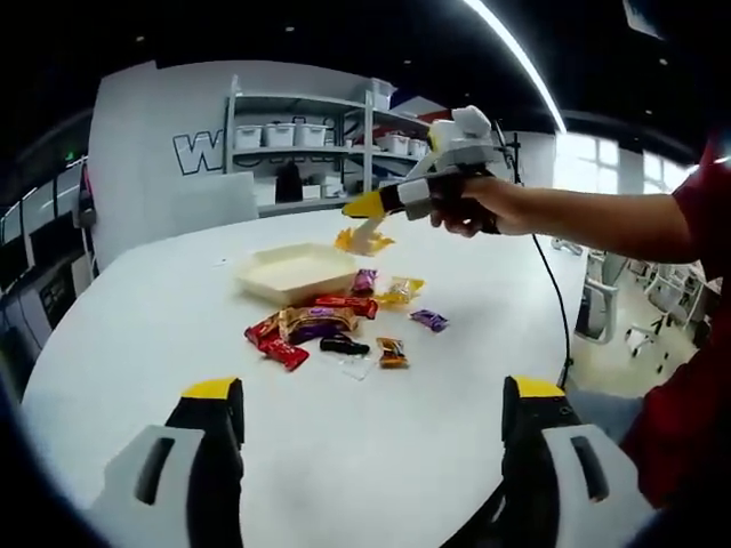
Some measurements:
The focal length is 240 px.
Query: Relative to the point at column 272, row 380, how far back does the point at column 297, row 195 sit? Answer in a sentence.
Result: The point at column 297, row 195 is farther from the camera than the point at column 272, row 380 by 2.219 m.
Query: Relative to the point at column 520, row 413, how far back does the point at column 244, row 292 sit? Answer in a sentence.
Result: The point at column 244, row 292 is farther from the camera than the point at column 520, row 413 by 0.285 m.
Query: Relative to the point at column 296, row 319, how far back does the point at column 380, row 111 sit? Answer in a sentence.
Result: The point at column 380, row 111 is farther from the camera than the point at column 296, row 319 by 2.081 m.
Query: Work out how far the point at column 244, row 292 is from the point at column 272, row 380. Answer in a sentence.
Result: The point at column 272, row 380 lies at a distance from the point at column 244, row 292 of about 0.206 m.
